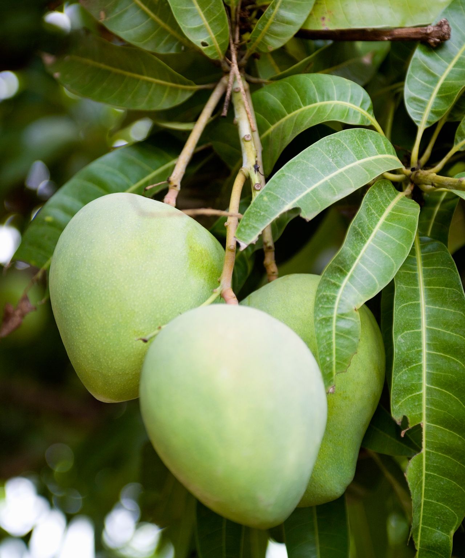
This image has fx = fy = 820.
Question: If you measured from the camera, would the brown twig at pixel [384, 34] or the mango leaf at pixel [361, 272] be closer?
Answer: The mango leaf sits closer.

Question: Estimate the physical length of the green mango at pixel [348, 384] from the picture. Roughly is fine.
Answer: It comes to about 103 mm.

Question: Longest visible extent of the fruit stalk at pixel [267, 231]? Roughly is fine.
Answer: Roughly 105 mm at its longest.

